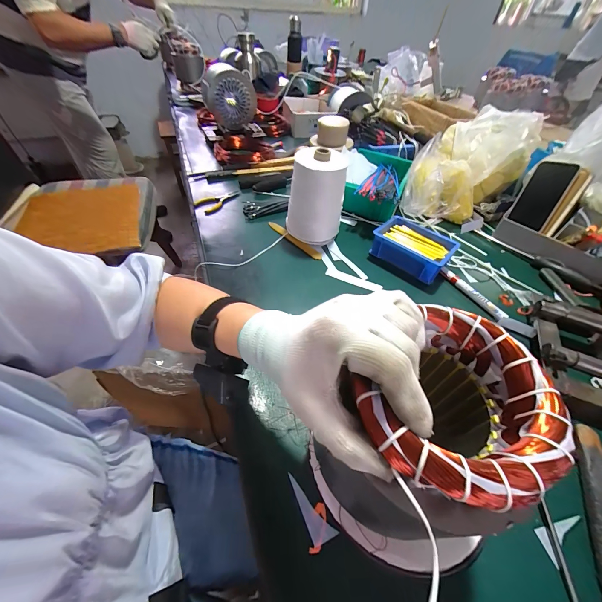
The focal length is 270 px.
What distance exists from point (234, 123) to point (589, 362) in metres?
1.058

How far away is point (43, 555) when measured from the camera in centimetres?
16.4

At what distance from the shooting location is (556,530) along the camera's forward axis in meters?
0.277

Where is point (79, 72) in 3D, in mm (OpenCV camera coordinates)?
(-977, -1009, 1187)

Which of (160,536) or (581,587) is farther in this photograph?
(160,536)

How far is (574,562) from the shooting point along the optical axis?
0.261m

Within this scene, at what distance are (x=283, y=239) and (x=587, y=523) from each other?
0.593m

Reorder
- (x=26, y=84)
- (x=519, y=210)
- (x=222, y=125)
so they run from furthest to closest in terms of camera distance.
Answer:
(x=26, y=84) → (x=222, y=125) → (x=519, y=210)

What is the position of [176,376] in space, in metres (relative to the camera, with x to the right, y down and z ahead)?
(-0.324, 0.196, 0.699)

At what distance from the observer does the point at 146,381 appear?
0.690 meters

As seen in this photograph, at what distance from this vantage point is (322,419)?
0.171m

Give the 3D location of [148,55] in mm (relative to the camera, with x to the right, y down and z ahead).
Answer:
(-641, -1030, 1127)

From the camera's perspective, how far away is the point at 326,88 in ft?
3.574

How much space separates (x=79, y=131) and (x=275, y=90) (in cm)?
91.6

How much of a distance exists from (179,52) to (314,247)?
4.326ft

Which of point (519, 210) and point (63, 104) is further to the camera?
point (63, 104)

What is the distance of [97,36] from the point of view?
941 mm

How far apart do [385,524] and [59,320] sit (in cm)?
32.2

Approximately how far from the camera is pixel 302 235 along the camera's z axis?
0.610 m

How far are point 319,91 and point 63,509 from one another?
4.783 feet

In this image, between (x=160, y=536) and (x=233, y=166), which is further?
(x=233, y=166)

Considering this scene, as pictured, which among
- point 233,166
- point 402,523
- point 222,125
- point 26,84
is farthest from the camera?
point 26,84

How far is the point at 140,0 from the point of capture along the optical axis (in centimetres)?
113.3
